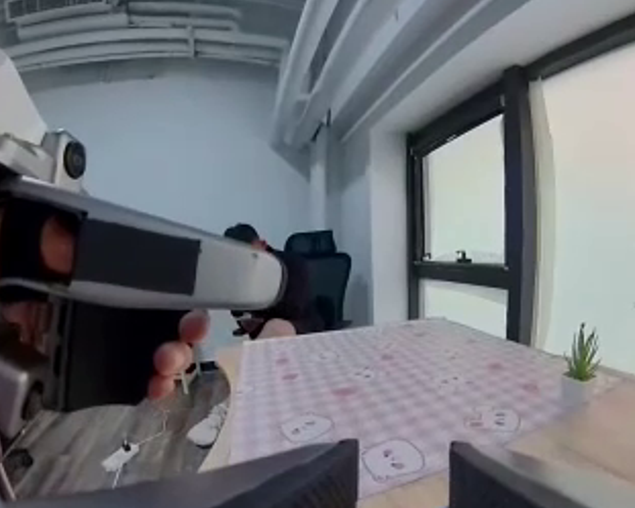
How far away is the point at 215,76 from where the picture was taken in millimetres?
2741

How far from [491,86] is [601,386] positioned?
1.363 meters

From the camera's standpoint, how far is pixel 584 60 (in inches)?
30.25

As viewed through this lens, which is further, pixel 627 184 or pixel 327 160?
pixel 327 160

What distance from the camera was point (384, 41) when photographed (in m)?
1.353

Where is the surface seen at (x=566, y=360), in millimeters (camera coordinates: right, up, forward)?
(573, -244, 537)

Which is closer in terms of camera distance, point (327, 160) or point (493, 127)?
point (493, 127)

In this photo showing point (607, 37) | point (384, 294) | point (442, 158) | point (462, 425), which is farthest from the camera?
point (384, 294)

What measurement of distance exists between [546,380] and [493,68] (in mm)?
1257

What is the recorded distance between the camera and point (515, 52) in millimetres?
934

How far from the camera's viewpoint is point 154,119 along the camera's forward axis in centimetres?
266.7

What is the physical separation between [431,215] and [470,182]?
0.417 metres

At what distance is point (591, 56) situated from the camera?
2.420ft

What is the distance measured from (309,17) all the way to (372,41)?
12.12 inches

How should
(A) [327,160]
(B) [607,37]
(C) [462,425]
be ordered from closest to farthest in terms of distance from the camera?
1. (C) [462,425]
2. (B) [607,37]
3. (A) [327,160]

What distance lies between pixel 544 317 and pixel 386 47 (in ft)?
4.861

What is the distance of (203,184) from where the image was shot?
2.725 m

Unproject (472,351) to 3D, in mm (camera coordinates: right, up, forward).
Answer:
(389, -250, 689)

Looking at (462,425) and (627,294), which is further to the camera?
(627,294)

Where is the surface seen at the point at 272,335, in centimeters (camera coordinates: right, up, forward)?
(-20.7, -35.7, 136.8)

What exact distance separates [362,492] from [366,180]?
1.880m

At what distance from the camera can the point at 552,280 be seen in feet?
3.179

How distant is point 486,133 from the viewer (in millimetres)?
1286
